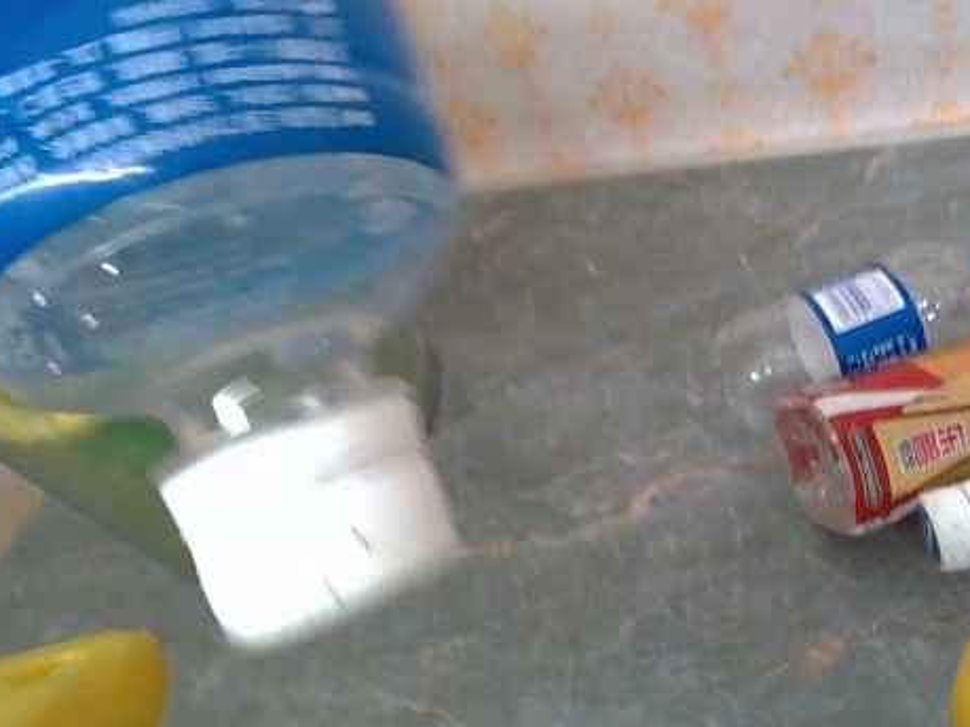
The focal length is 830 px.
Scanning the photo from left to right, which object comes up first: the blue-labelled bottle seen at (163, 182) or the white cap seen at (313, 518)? The blue-labelled bottle
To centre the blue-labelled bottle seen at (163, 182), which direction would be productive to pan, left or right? Left
